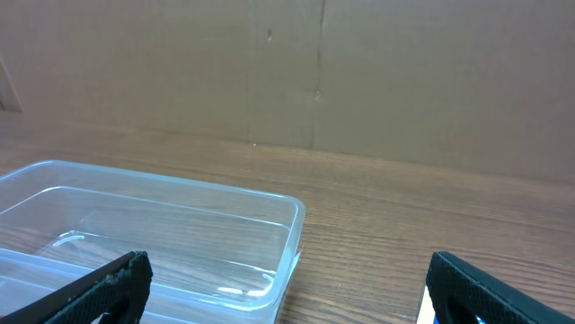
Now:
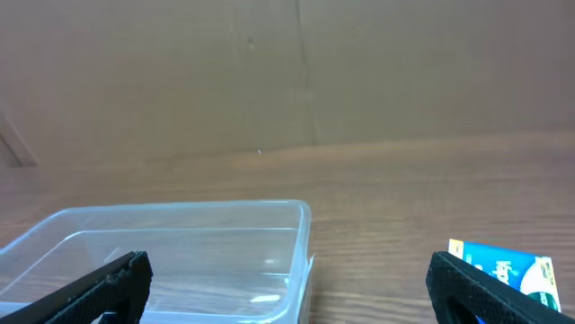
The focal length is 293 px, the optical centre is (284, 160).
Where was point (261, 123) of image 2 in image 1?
[262, 116]
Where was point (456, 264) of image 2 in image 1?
on the gripper
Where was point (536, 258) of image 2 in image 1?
hidden
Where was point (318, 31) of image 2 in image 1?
[338, 38]
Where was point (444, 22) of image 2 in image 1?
[459, 57]
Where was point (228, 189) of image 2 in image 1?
[217, 174]
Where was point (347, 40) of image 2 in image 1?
[363, 53]
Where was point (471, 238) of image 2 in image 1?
hidden
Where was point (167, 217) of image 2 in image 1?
[156, 189]
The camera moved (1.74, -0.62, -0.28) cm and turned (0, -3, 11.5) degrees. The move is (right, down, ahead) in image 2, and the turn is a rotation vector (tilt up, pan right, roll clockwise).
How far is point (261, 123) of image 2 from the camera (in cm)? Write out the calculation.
Same point in image 1: (262, 116)
Lens distortion: small
Without the rotation = (262, 116) rotated by (0, 3, -11.5) degrees = (269, 120)
Shift in x = 269 − 261 = 8 px, too small to triangulate
Depth ≈ 65.0 cm
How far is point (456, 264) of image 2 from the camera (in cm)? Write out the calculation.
Same point in image 1: it moves with the camera, so can't triangulate
Depth ≈ 8.0 cm
